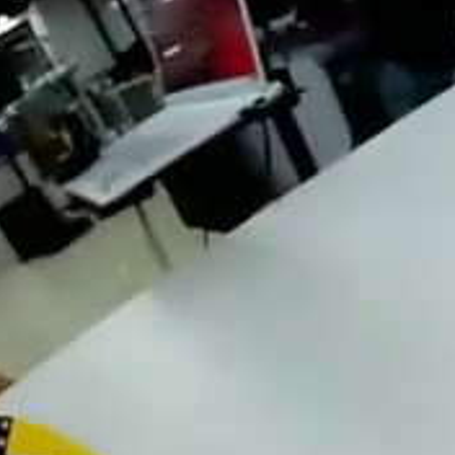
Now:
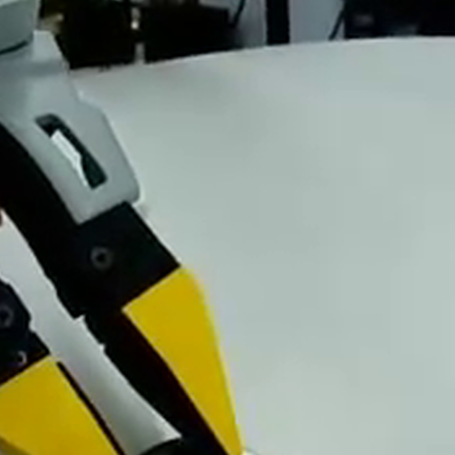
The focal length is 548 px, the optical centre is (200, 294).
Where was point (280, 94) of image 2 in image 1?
[345, 246]
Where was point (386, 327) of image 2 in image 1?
out of view
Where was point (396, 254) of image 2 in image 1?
out of view
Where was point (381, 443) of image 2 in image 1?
out of view
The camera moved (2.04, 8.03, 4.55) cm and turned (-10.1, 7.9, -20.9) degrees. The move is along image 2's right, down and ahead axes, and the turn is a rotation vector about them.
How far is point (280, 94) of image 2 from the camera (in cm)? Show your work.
Match in image 1: (345, 246)
Lens distortion: too large to triangulate
Depth ≈ 44.1 cm
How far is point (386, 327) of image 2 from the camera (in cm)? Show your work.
Match in image 1: out of view, so can't triangulate
Depth ≈ 20.2 cm
